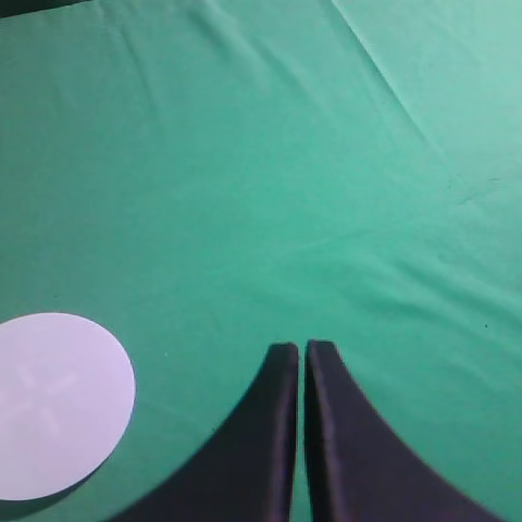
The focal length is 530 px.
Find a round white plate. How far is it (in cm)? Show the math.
Pixel: (36, 406)
Edge pixels: (41, 313), (41, 497)
Size in the image = 497 − 313 = 184 px
Physical size ≈ 11.8 cm
Depth = focal length × physical size / size in the image = 530 × 11.8 / 184 = 34.0 cm
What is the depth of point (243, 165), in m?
0.47
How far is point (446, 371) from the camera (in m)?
0.38
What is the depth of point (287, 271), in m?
0.41
